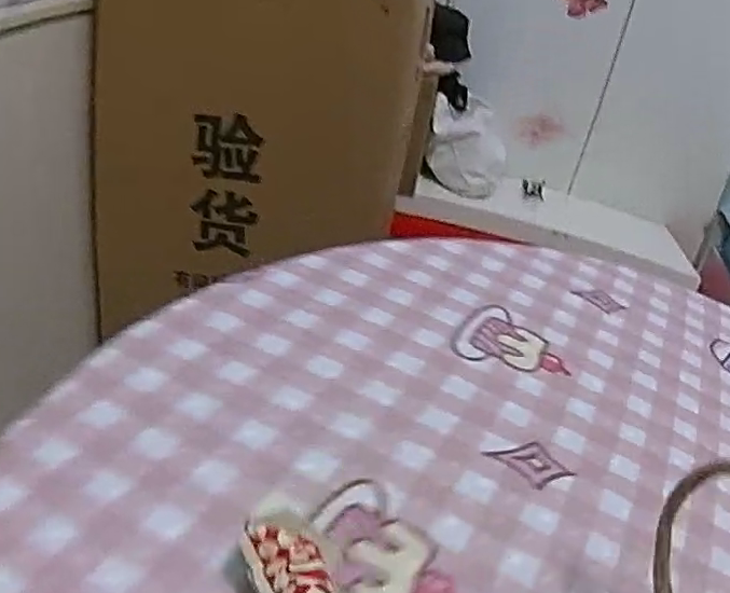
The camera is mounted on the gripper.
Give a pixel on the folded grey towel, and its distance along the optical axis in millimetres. I can't see the folded grey towel here.
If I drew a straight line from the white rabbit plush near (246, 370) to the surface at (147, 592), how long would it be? I can't see the white rabbit plush here.
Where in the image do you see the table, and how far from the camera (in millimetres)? (112, 509), 180 mm
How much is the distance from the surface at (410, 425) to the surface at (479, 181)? As the crow flies, the surface at (410, 425) to the surface at (479, 181) is 1232 mm.
